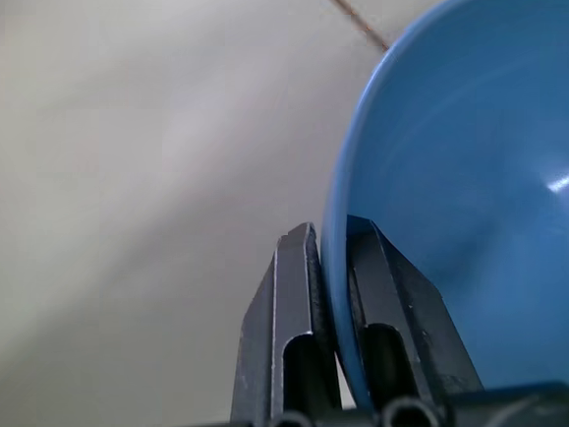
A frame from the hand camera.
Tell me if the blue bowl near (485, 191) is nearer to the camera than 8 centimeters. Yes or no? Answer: no
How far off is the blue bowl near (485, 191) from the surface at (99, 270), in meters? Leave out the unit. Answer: 0.136
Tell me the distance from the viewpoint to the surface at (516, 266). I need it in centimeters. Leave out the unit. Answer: 13.2
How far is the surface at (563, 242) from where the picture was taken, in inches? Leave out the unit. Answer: 5.2
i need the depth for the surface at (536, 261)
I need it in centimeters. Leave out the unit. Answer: 13.2
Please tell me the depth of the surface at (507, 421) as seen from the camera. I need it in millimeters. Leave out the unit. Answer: 46
